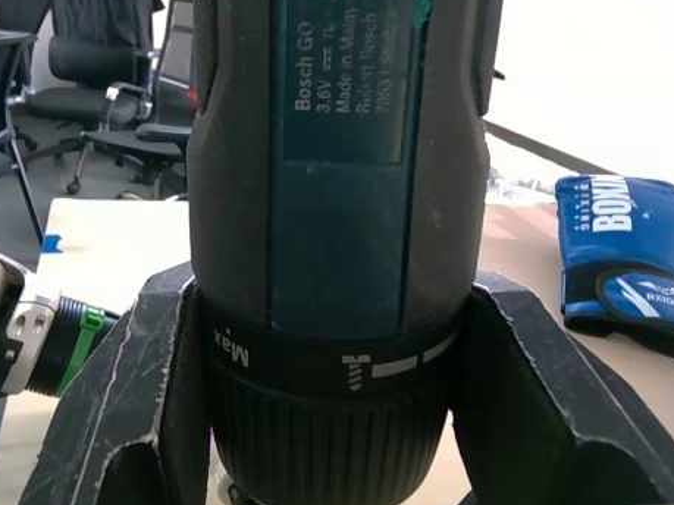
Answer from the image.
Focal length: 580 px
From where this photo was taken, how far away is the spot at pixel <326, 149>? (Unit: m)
0.061

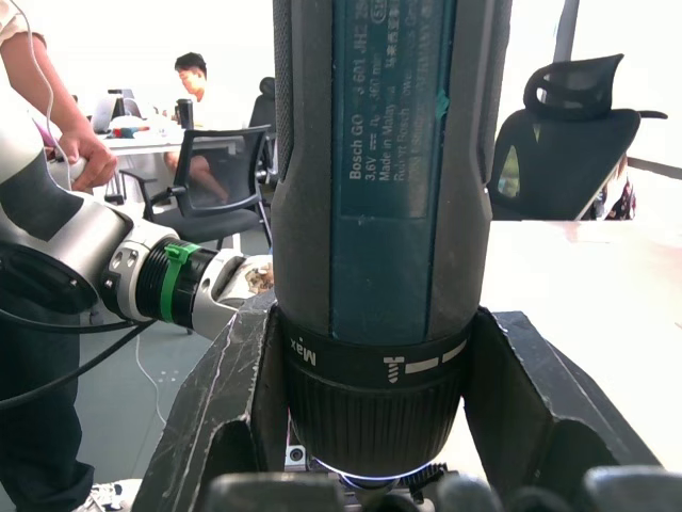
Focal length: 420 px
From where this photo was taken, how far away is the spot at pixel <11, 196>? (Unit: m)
0.231

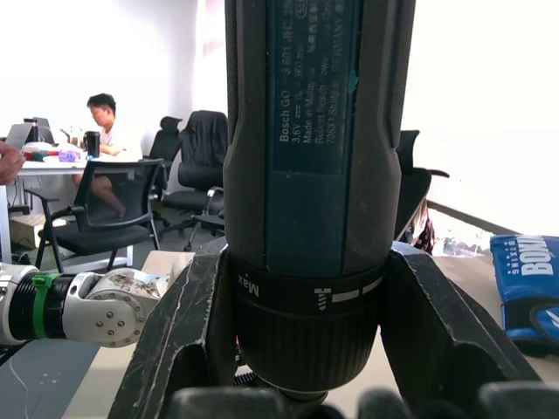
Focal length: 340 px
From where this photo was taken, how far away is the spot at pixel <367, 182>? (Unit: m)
0.064

